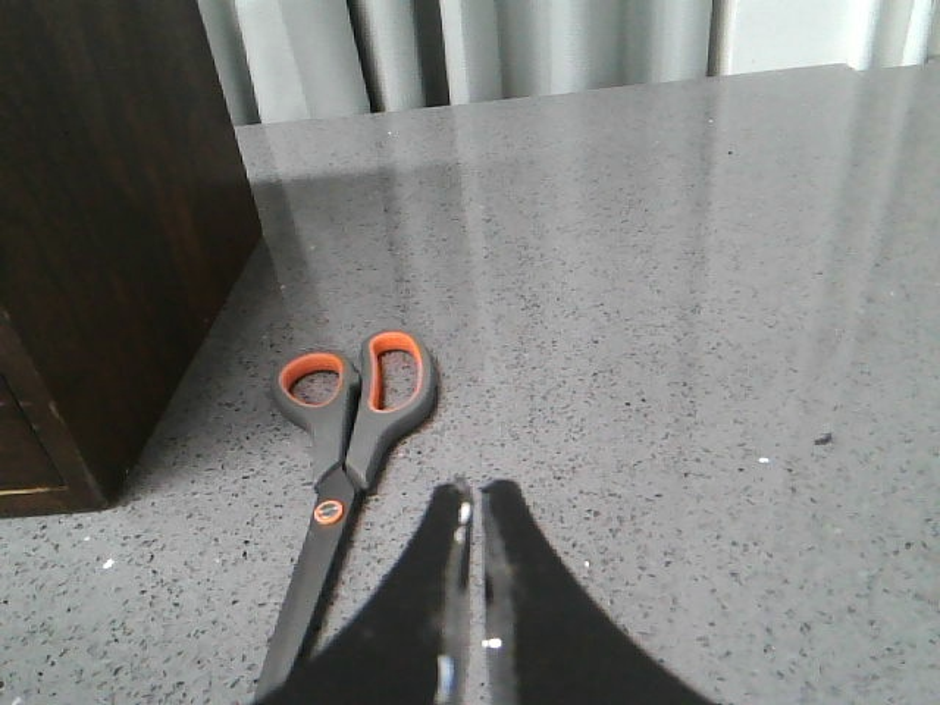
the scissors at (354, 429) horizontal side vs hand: left
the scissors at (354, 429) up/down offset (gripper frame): down by 0.074 meters
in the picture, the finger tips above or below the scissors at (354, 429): below
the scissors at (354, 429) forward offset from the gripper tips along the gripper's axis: 0.176 meters
